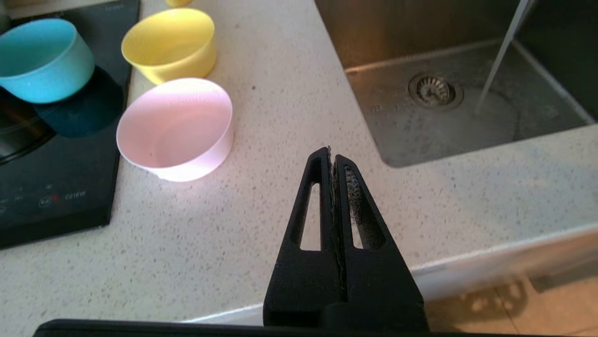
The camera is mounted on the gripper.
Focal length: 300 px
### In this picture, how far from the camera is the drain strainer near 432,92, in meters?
That's 0.644 m.

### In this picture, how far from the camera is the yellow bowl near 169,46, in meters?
That's 0.432 m.

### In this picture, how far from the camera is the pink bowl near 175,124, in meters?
That's 0.370 m.

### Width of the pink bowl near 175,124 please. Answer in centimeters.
12.1 cm wide.

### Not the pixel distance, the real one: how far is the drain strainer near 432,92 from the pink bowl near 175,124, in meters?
approx 0.526 m

